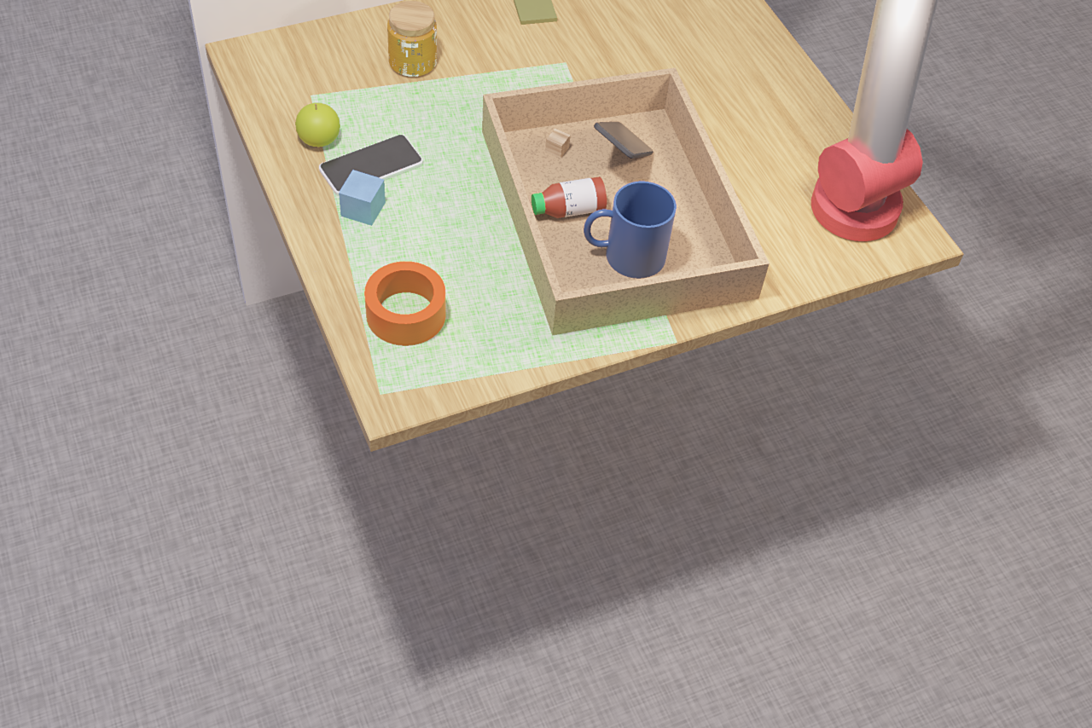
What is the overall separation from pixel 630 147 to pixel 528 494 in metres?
0.76

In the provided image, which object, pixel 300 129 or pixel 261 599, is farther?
pixel 261 599

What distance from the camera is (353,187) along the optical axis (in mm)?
1895

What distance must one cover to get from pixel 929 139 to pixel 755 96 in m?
1.07

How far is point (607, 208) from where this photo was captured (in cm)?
196.4

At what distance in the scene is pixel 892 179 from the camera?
1.89m

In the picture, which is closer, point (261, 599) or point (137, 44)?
point (261, 599)

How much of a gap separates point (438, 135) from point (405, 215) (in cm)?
16.9

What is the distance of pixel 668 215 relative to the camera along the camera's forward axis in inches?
73.44

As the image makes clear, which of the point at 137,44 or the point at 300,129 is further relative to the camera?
the point at 137,44

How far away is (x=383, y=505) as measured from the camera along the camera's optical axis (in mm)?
2398

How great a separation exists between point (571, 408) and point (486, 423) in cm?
16.3

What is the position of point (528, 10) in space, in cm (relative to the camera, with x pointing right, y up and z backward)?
(-2.9, 57.9, -221.0)

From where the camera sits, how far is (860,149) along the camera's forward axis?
1.87 meters

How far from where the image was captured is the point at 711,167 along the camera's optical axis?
194.0cm

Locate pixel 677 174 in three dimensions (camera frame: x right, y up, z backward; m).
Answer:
(0.197, 0.283, -2.014)

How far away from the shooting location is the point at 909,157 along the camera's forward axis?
1892mm
